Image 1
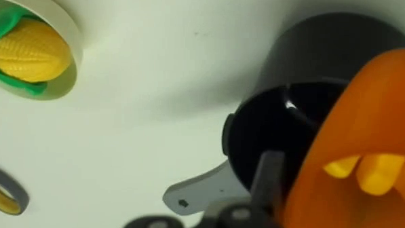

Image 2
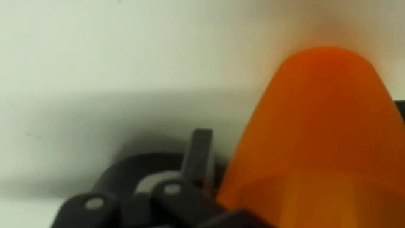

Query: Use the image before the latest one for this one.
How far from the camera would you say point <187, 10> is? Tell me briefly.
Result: The estimated depth of point <187, 10> from the camera is 12.9 inches.
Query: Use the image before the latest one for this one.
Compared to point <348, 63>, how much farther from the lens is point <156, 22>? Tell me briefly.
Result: From the viewpoint, point <156, 22> is farther than point <348, 63> by approximately 4.0 inches.
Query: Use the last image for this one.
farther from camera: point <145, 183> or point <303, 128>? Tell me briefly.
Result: Of point <145, 183> and point <303, 128>, the one farther from the camera is point <145, 183>.
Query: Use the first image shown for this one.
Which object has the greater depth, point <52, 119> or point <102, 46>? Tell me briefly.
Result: Depth comparison of point <52, 119> and point <102, 46>: the farther is point <52, 119>.
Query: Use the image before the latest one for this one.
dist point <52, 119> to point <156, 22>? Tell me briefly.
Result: The Euclidean distance from point <52, 119> to point <156, 22> measures 6.1 inches.
